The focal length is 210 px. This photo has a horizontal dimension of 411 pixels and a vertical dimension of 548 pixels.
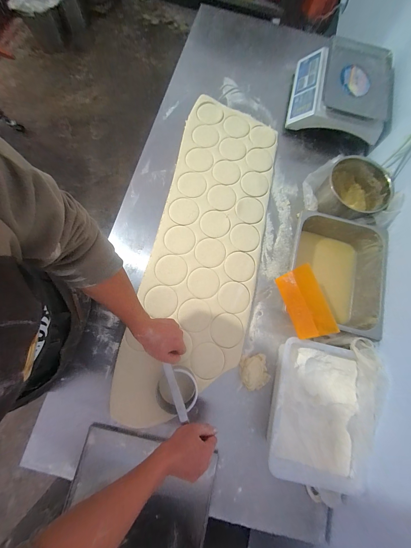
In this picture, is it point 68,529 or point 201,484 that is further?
point 201,484

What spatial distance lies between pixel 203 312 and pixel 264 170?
0.551 metres

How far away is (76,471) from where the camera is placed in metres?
0.533

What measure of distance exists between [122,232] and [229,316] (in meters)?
0.438

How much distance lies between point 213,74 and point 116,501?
1267mm

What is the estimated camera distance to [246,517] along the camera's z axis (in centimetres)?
53.2

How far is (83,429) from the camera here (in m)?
0.563

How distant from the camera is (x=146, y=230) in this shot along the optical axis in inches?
27.29

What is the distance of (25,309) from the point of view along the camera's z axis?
0.234 meters

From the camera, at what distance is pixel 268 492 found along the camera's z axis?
55.0 centimetres

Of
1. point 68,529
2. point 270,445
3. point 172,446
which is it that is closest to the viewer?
point 68,529

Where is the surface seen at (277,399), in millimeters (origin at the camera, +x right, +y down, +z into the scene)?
(177, 308, 517)

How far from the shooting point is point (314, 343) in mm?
557

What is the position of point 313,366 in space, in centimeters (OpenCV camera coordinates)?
(29.6, 25.2, 57.7)

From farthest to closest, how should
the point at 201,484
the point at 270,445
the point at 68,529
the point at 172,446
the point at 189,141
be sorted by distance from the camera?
the point at 189,141, the point at 201,484, the point at 270,445, the point at 172,446, the point at 68,529

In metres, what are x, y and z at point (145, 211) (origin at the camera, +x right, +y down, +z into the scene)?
(-0.200, -0.207, 0.707)

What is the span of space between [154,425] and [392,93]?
1.312 meters

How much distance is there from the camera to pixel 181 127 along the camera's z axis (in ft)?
2.552

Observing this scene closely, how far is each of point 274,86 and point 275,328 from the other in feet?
3.063

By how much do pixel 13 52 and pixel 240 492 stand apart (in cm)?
315.9

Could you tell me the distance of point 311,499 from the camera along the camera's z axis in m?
0.542

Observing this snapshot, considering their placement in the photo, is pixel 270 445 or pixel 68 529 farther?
pixel 270 445

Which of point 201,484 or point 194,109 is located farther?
point 194,109
